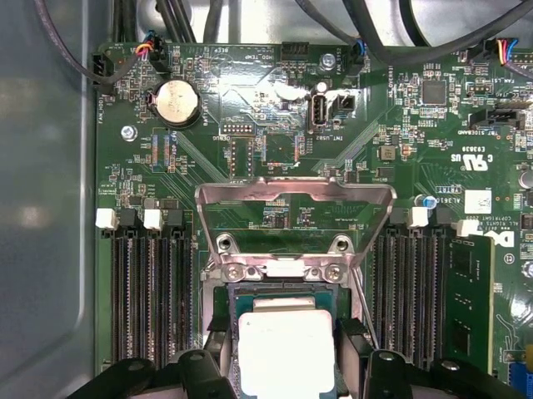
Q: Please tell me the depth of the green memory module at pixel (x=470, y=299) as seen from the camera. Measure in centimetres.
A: 13.7 cm.
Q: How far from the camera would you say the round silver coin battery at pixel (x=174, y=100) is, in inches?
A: 6.0 in.
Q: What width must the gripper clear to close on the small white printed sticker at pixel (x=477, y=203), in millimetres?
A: 14 mm.
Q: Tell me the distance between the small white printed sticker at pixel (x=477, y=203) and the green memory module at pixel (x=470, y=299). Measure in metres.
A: 0.050 m.
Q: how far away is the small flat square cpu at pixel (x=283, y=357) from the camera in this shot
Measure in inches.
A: 5.5 in.
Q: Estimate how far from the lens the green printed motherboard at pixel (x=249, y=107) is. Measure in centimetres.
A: 15.9 cm.
